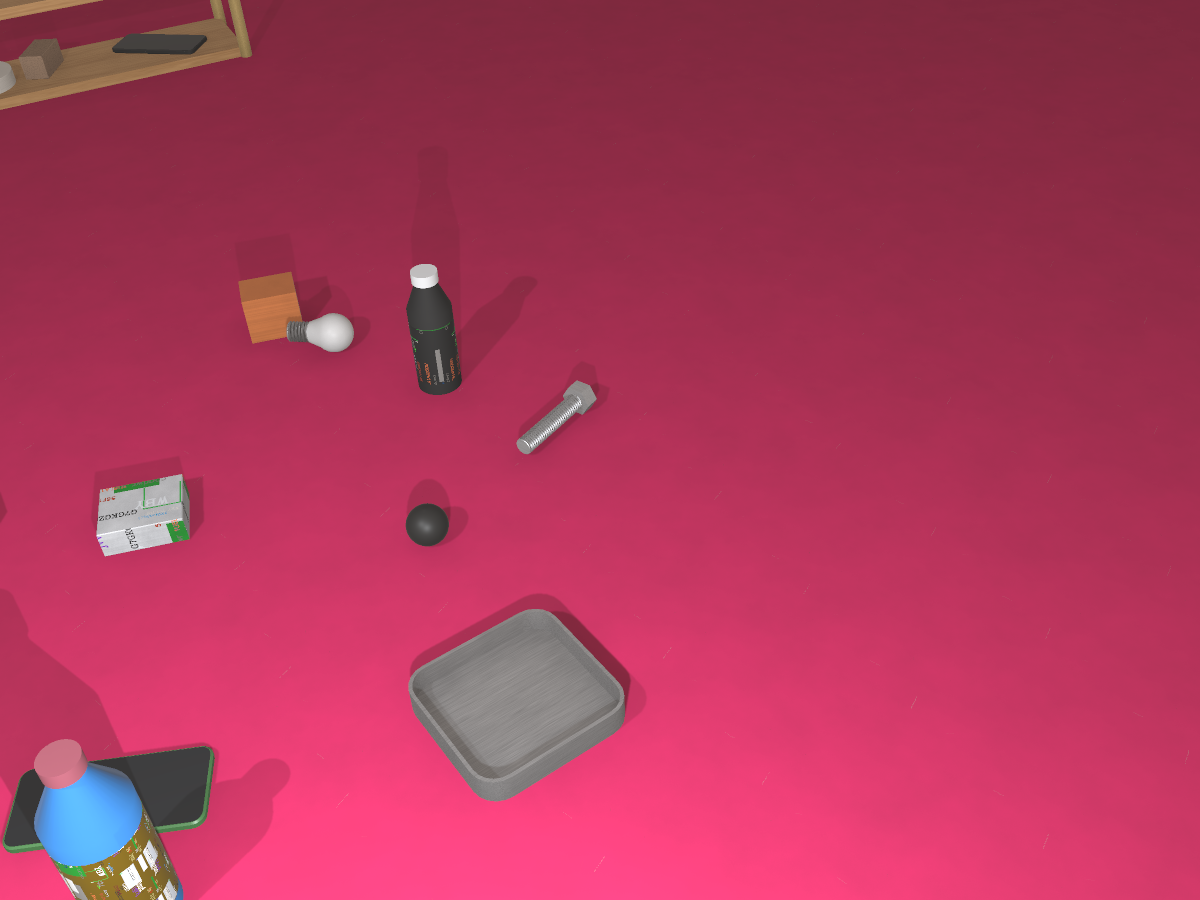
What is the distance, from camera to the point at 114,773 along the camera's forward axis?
2.718 ft

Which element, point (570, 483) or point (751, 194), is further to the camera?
point (751, 194)

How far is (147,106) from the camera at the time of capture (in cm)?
204.9

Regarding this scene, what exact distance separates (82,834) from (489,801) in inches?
12.15

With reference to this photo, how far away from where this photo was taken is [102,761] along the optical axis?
1.000 m

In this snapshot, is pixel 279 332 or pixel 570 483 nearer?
pixel 570 483

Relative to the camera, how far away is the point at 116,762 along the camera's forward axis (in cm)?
99.9

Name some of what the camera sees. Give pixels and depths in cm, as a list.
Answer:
- ball (427, 524): 116.8 cm
- bolt (558, 416): 131.4 cm

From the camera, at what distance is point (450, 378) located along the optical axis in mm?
1380

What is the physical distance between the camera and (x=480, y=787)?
0.960 m

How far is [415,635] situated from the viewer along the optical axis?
3.629 ft

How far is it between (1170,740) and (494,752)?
1.841 feet

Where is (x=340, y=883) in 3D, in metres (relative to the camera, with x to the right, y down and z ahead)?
(-0.199, 0.333, 0.916)

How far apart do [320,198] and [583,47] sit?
0.670 meters

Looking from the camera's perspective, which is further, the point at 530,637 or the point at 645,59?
the point at 645,59

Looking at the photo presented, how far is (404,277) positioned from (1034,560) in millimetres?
876

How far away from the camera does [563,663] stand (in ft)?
3.512

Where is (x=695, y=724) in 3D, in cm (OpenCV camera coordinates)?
(8.1, 23.4, 101.8)
